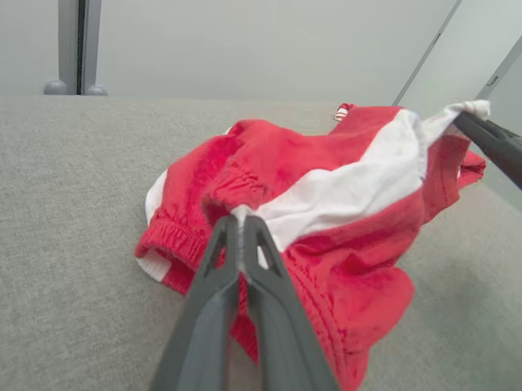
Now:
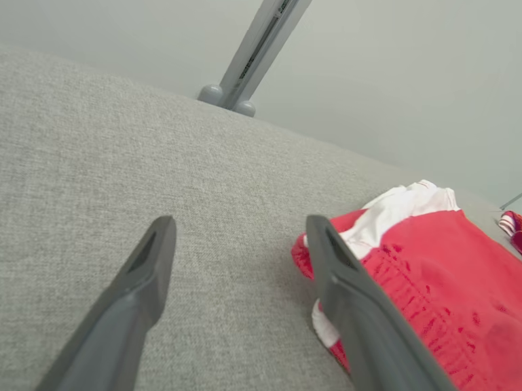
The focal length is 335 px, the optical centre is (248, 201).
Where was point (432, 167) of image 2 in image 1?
[310, 93]
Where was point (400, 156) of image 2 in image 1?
[275, 92]
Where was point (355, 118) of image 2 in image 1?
[211, 69]
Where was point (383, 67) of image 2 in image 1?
[213, 12]
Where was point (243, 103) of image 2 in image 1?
[91, 88]
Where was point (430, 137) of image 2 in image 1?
[293, 65]
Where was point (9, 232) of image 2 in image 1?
out of view
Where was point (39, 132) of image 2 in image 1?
out of view
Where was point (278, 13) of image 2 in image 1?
out of view
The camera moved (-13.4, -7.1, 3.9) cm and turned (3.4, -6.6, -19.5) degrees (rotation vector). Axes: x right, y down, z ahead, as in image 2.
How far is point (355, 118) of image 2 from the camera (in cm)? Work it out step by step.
In image 1: (211, 69)
Lens distortion: small
Corrected for the turn = (211, 69) rotated by (-3.4, 6.6, 19.5) degrees = (291, 93)
Shift in x = 291 − 355 = -64 px
Pixels from centre = 291 − 248 = 43 px
Depth = (focal length × move right − pixels from centre × move ahead) / shift = (335 × (-13.4) − 43 × 3.9) / (-64) = (-4489 − 167.7) / (-64) = -4656.7 / (-64) = 72.8 cm
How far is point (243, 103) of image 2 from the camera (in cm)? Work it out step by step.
In image 1: (91, 88)
Lens distortion: small
Corrected for the turn = (91, 88) rotated by (-3.4, 6.6, 19.5) degrees = (178, 77)
Shift in x = 178 − 243 = -65 px
Pixels from centre = 178 − 248 = -70 px
Depth = (focal length × move right − pixels from centre × move ahead) / shift = (335 × (-13.4) − (-70) × 3.9) / (-65) = (-4489 − (-273)) / (-65) = -4216 / (-65) = 64.9 cm
